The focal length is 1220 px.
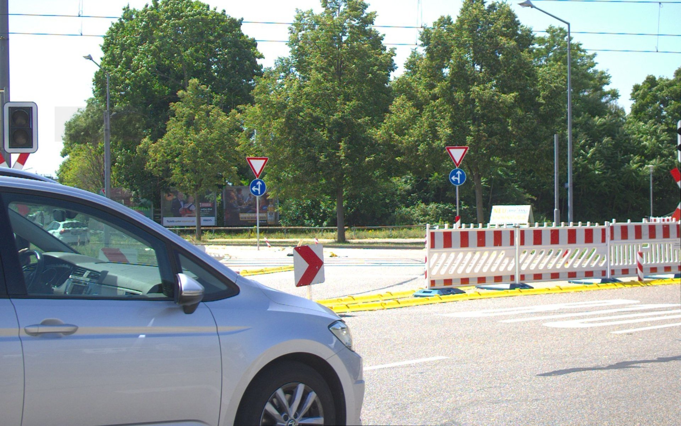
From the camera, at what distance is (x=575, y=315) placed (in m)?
15.6

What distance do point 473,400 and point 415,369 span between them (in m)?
1.65

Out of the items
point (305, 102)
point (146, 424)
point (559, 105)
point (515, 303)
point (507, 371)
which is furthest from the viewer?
point (305, 102)

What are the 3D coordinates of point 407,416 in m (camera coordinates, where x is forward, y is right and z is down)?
(8.41, 0.48, 1.43)

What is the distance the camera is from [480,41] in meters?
55.1

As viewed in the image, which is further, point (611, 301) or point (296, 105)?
point (296, 105)

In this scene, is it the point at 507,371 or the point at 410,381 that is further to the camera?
the point at 507,371

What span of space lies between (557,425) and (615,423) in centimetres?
40

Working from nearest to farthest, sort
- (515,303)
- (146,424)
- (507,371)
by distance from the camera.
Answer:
(146,424) < (507,371) < (515,303)

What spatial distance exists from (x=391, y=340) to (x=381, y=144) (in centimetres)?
4637

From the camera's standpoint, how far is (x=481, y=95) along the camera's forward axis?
54.4 m

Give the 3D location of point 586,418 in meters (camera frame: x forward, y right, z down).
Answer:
(8.40, 1.72, 1.44)

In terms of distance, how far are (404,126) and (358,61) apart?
7596 mm

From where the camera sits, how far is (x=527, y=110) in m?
58.5

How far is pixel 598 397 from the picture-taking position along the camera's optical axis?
9226 mm

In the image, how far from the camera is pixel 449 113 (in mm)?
55630

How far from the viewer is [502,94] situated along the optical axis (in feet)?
173

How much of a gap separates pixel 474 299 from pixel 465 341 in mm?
5205

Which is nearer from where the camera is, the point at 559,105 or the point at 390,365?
the point at 390,365

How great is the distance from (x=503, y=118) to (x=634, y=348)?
141 feet

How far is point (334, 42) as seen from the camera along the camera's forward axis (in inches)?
2383

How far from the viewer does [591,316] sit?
617 inches

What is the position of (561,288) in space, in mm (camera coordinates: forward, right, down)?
(19271, 3536, 1260)
